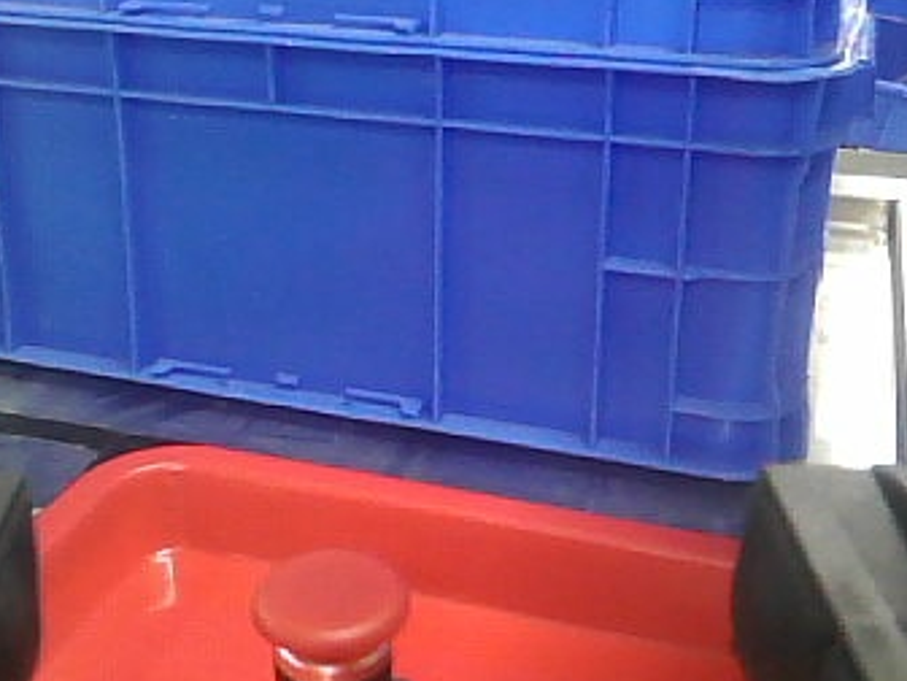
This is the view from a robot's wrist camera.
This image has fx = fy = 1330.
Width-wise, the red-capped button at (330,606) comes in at 0.04 metres.
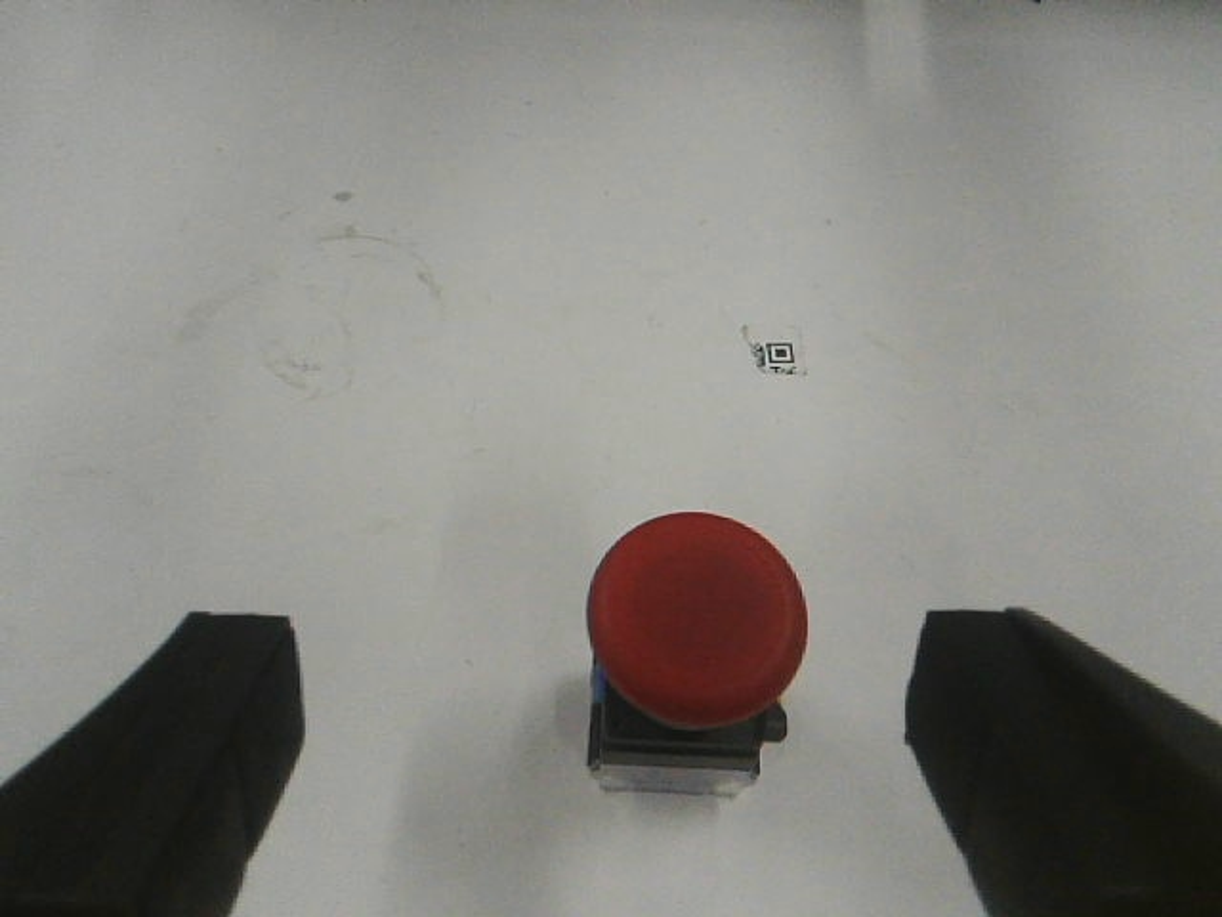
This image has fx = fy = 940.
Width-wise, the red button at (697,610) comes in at 0.04 metres.
